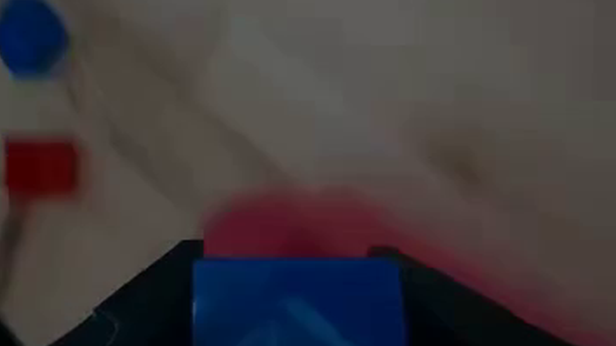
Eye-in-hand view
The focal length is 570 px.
Q: Can you tell whether the small blue block near (28, 35) is broader than 87 mm? Reply YES or NO.
A: NO
Q: From the camera, how far is the small blue block near (28, 35) in millimetres?
A: 287 mm
